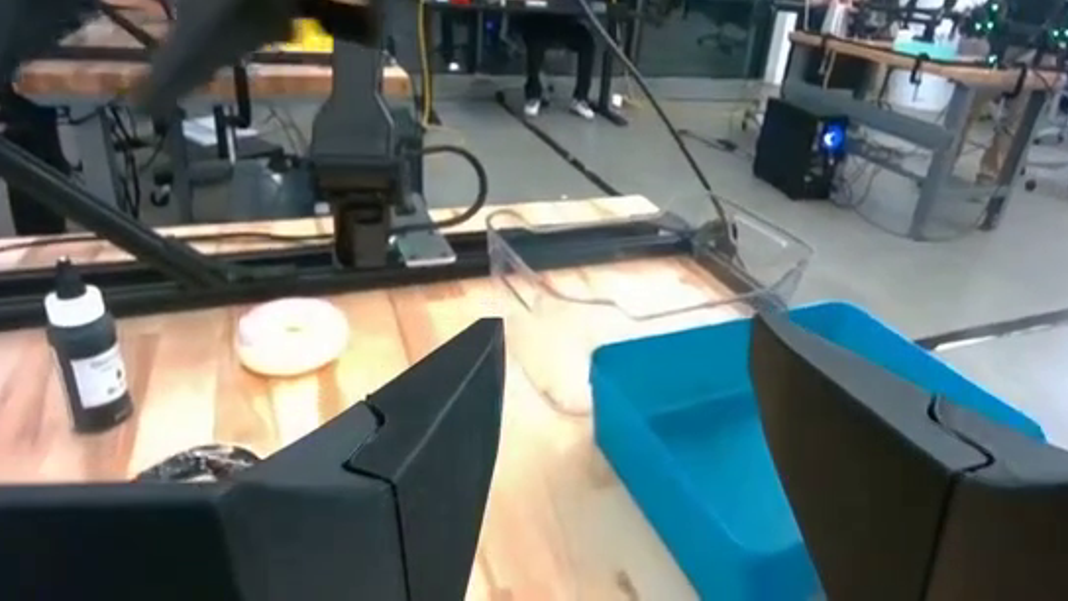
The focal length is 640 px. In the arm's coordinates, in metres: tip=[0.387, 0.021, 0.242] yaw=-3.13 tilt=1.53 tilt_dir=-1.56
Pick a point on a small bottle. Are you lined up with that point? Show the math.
Small bottle: pixel (81, 323)
Going straight down, the gripper lands: below the image
Error right in the image ≈ -0.312 m
Error up in the image ≈ 0.244 m
Image right, in the arm's axes = (cos(yaw), sin(yaw)) = (cos(-3.13), sin(-3.13)) = (-1.000, -0.012)
Image up, in the arm's axes = (-sin(yaw), cos(yaw)) = (0.012, -1.000)
Move = error right · image right + error up · image up = -0.312 · (-1.000, -0.012) + 0.244 · (0.012, -1.000) = (0.315, -0.240) m
Target = tip + move = (0.387, 0.021) + (0.315, -0.240) = (0.702, -0.219) m
Length of the move = √(0.315² + (-0.240)²) = 0.396 m
Lined up (within 0.02 m)? 0.396 ≥ 0.02, so no
